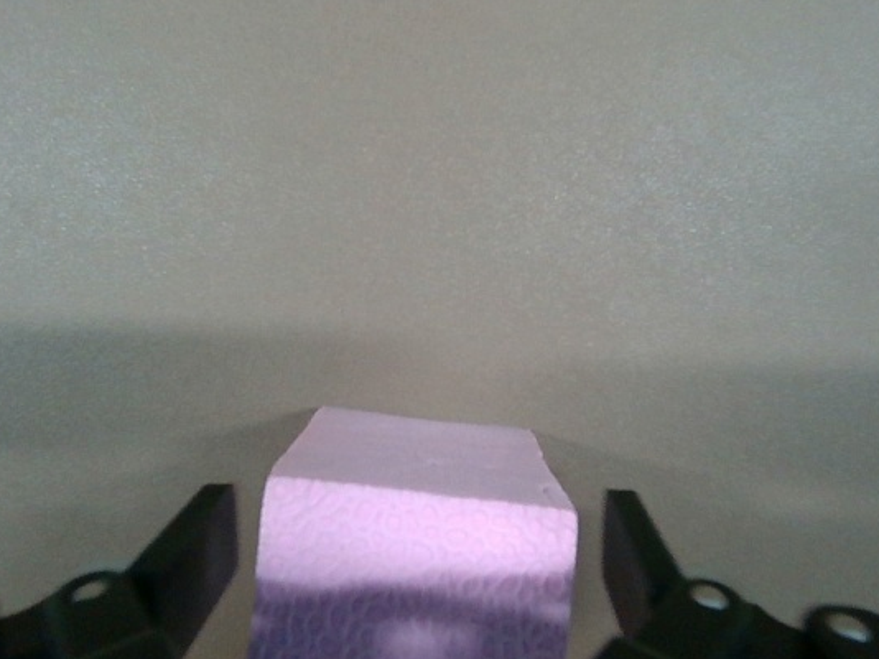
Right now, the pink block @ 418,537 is 2.1 inches from the gripper tips.
